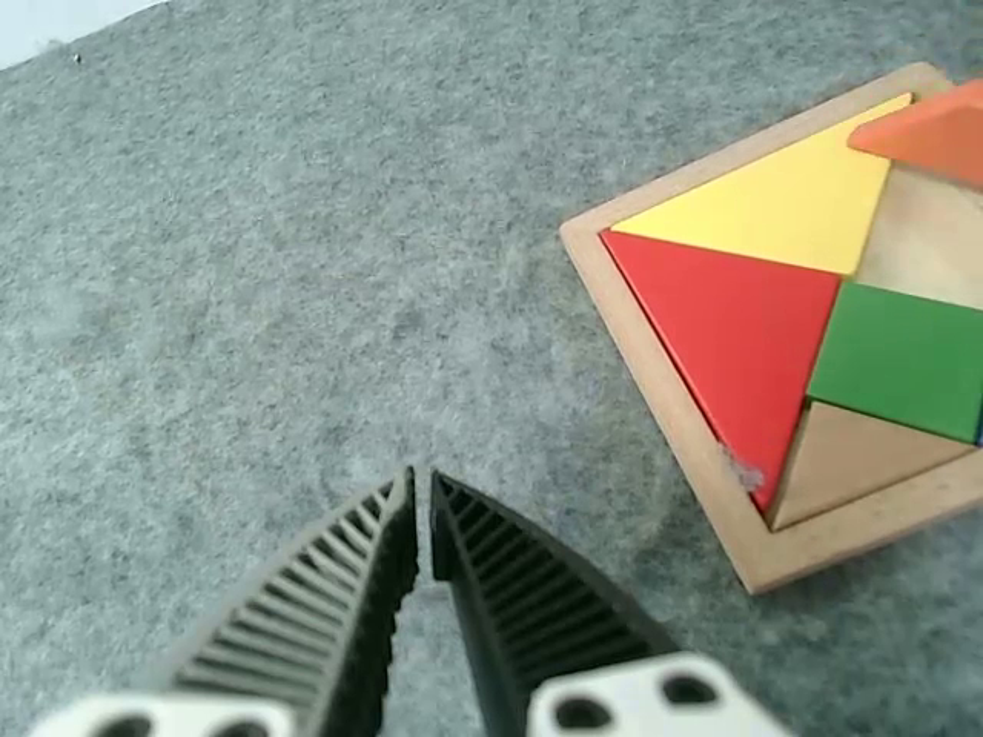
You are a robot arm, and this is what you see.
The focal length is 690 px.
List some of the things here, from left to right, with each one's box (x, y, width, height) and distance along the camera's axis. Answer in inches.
wooden puzzle tray: [561, 63, 422, 530]; 7.4 in
red triangle block: [601, 230, 239, 280]; 7.1 in
yellow triangle block: [613, 94, 299, 181]; 7.7 in
green square block: [808, 283, 175, 161]; 6.5 in
orange block: [848, 78, 135, 111]; 7.0 in

